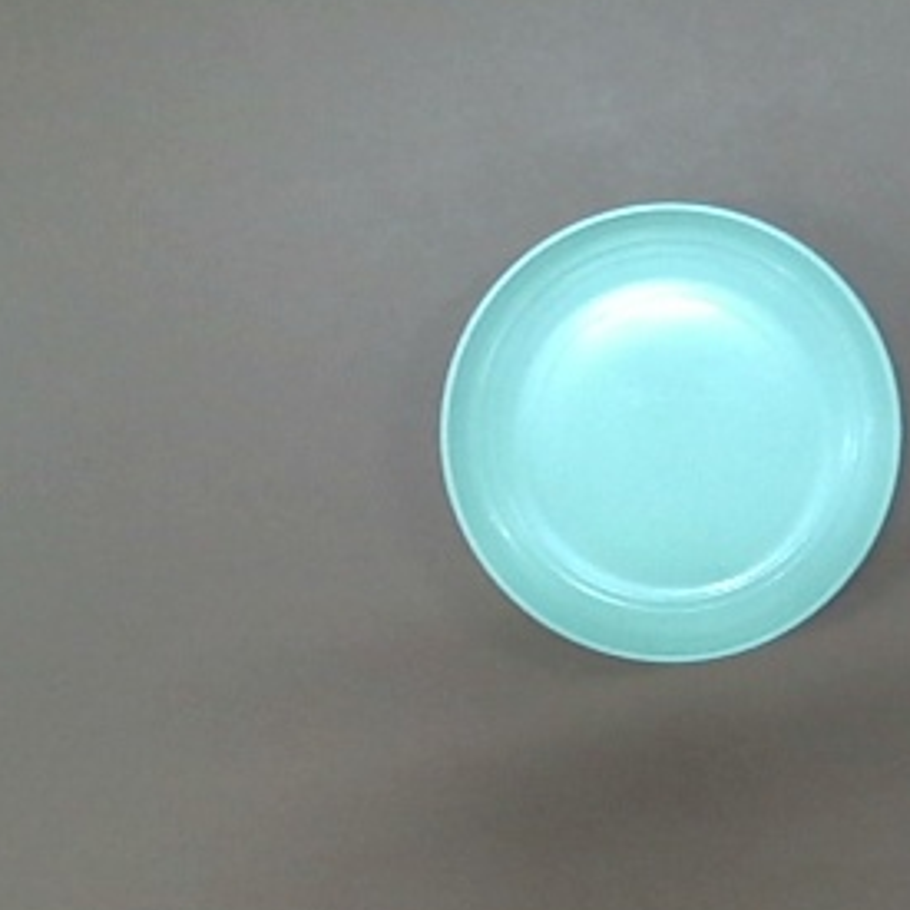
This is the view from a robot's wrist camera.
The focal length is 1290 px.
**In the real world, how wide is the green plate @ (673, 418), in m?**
0.196

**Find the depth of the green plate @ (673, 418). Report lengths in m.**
0.567

